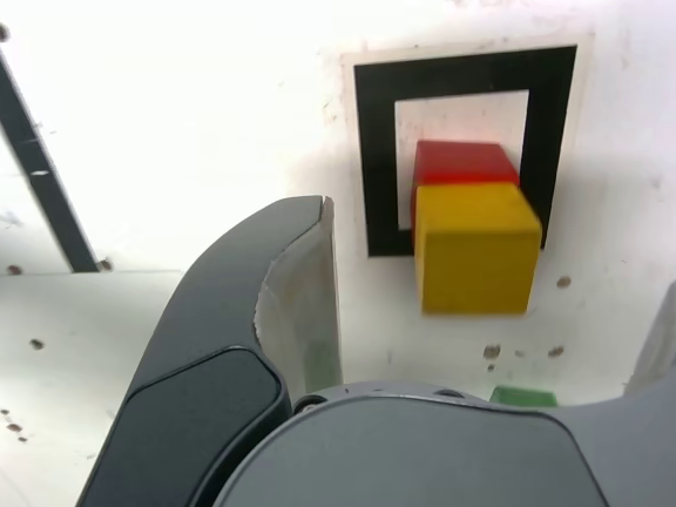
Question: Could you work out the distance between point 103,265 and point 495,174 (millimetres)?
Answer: about 235mm

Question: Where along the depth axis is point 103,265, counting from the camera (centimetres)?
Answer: about 28.3cm

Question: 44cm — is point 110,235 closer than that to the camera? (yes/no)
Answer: yes

